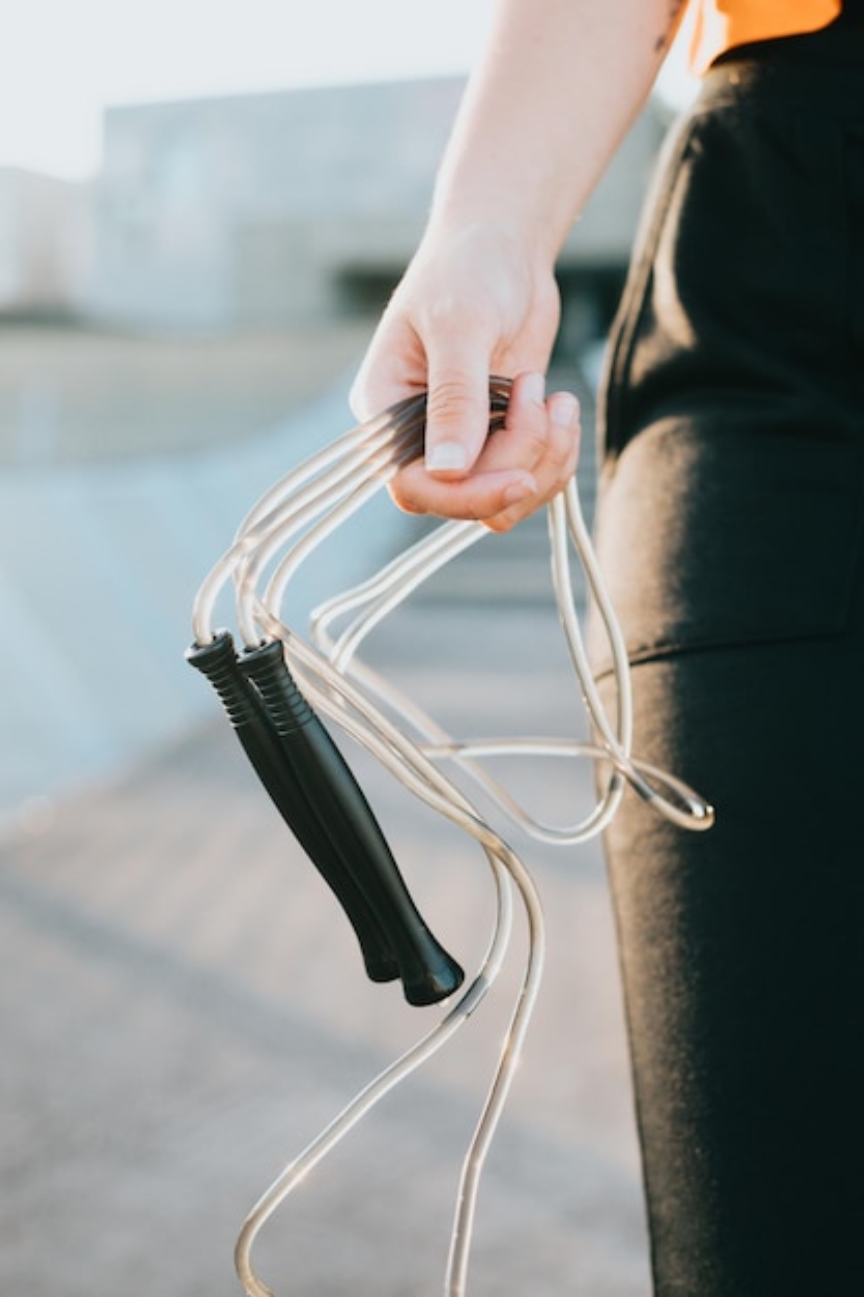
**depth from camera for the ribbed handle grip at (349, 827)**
Around 90.9 cm

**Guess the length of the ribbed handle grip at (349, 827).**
Around 16.0 cm

